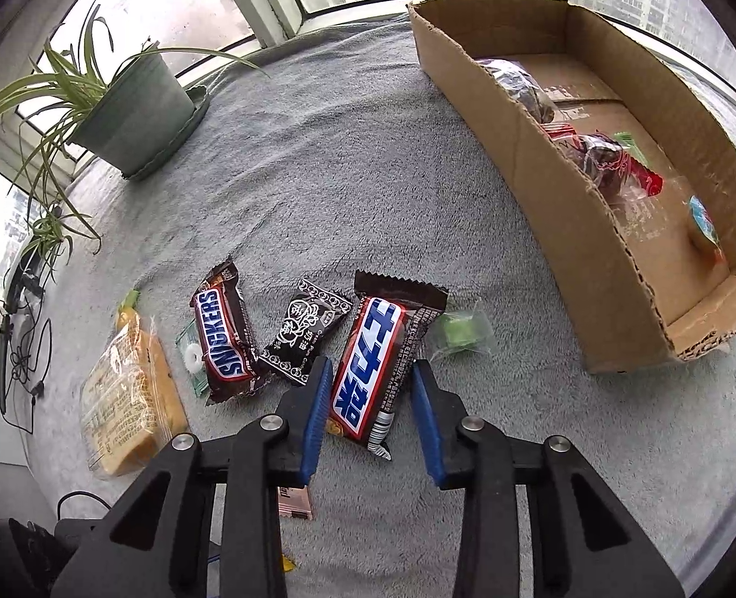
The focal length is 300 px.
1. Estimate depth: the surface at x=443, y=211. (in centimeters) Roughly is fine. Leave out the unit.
14
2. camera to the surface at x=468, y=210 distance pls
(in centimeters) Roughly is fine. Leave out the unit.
14
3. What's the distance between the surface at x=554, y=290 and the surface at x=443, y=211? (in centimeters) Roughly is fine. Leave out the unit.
7
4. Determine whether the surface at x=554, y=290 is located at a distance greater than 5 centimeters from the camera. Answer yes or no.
Yes.
